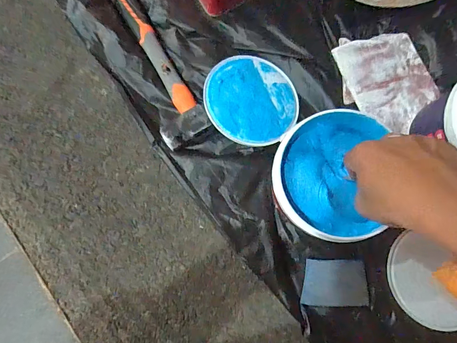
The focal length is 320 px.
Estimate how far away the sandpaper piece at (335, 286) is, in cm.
44.0
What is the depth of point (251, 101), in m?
0.46
